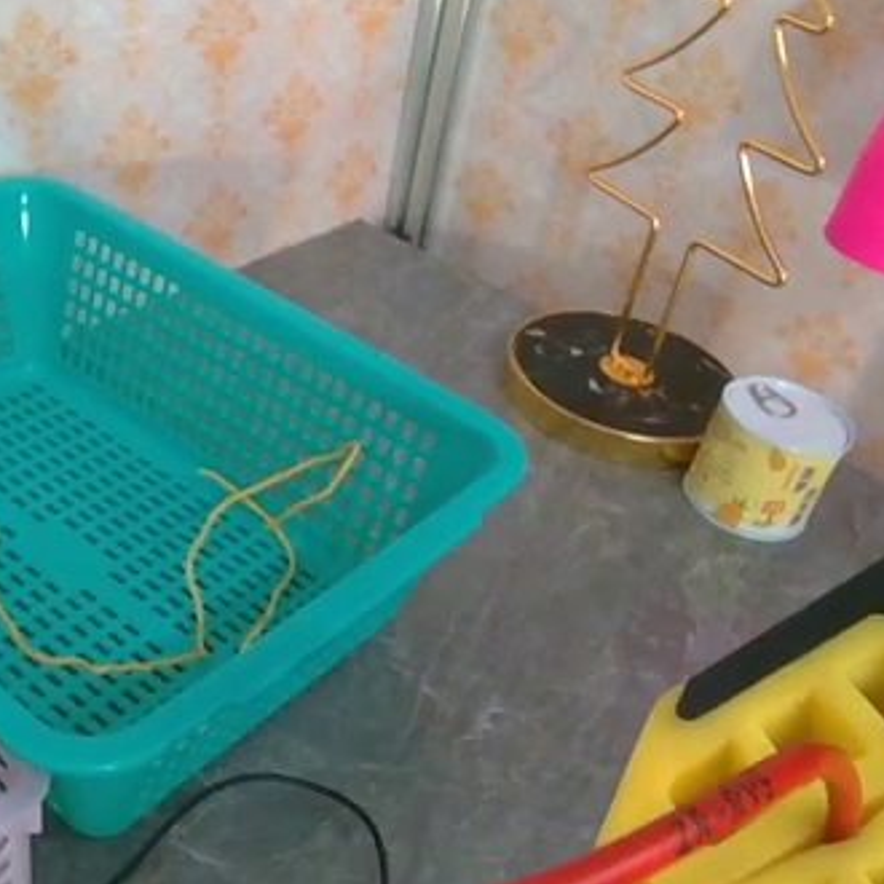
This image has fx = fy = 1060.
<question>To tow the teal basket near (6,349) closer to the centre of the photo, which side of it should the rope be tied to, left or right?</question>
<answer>right</answer>
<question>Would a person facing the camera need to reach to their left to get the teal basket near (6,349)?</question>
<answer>no</answer>
